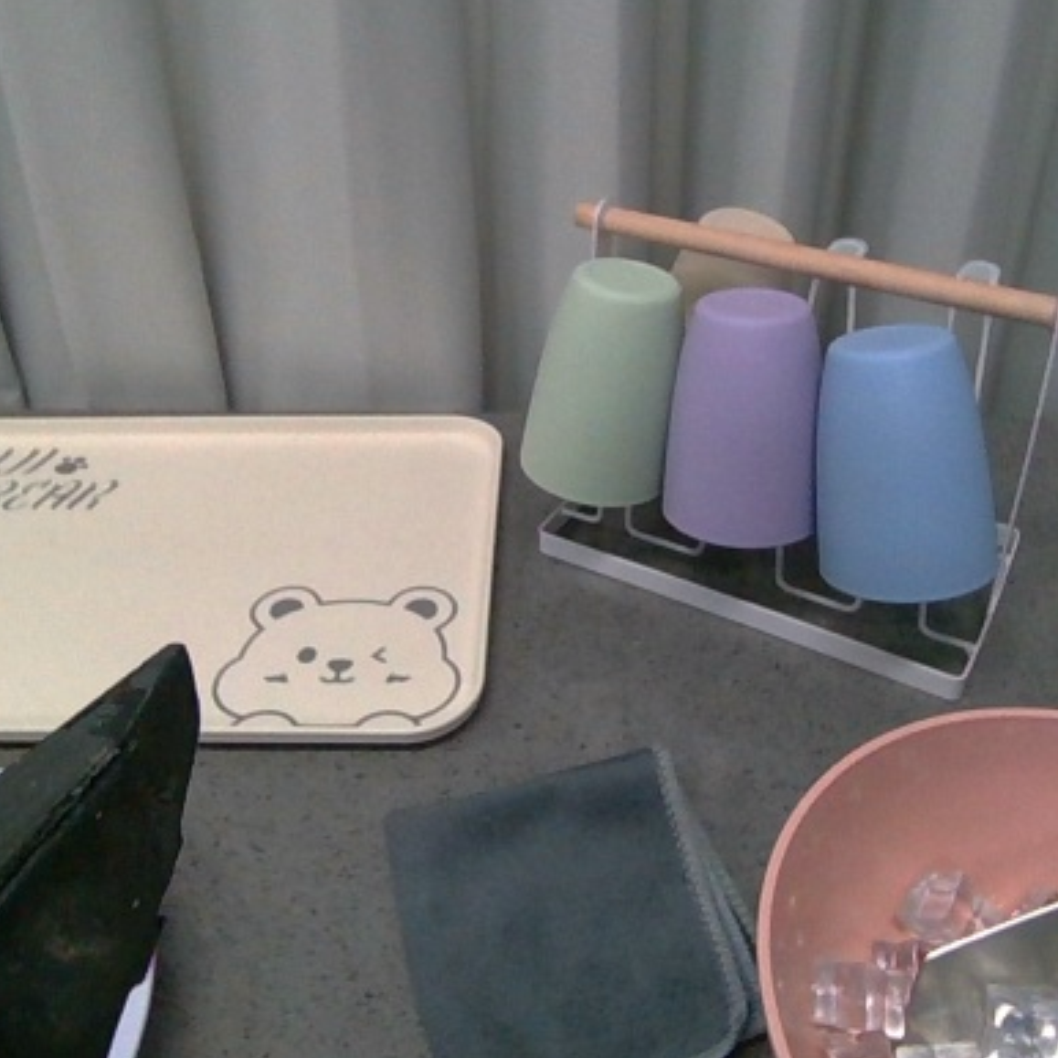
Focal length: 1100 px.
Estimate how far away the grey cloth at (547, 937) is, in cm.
39.9
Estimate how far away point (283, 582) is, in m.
0.583
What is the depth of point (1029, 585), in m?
0.574
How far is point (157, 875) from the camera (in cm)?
9.1
